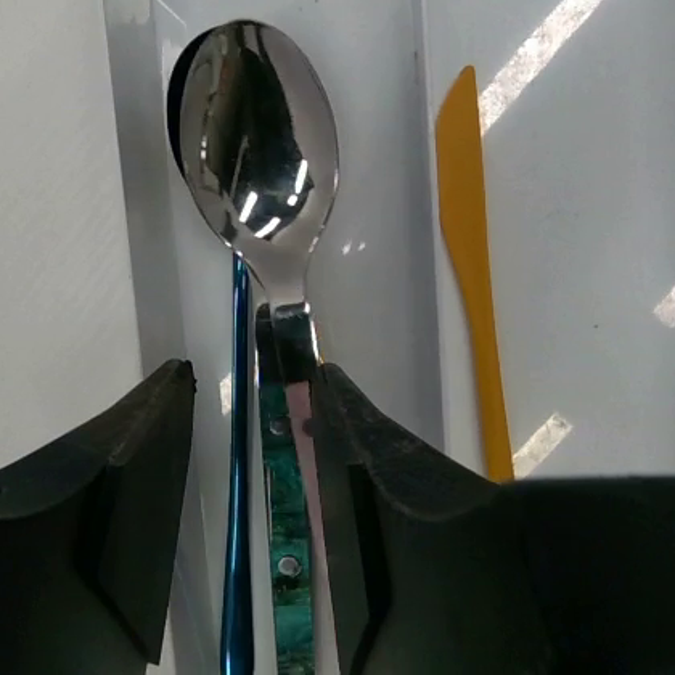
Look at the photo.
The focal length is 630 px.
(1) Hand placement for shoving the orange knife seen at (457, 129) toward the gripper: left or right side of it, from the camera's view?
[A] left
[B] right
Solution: [B]
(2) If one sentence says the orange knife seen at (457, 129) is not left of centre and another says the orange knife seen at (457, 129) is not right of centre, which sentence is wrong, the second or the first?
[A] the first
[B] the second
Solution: [B]
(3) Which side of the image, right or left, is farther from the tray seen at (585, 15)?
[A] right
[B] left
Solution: [B]
